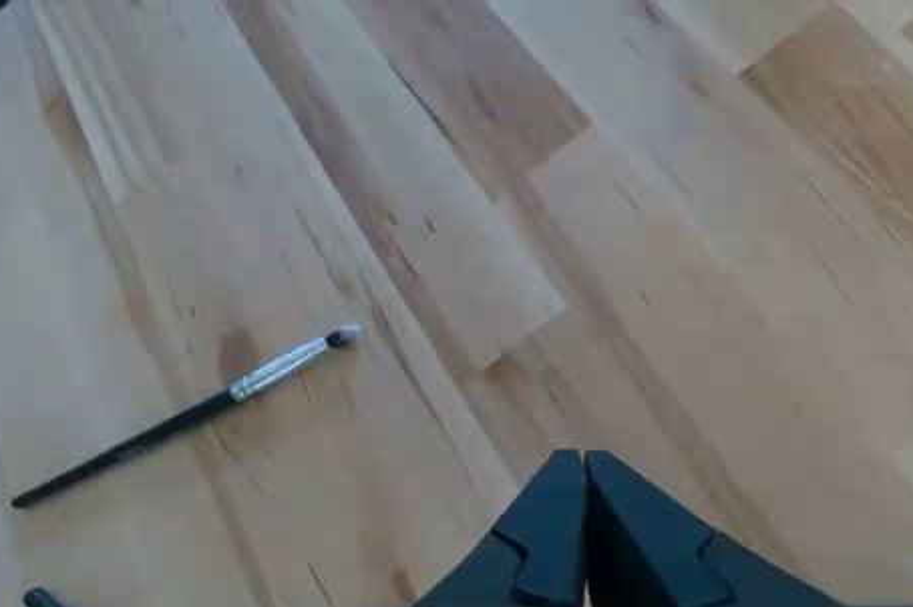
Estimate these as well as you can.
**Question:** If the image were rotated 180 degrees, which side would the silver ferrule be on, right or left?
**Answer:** right

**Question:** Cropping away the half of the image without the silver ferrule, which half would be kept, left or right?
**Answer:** left

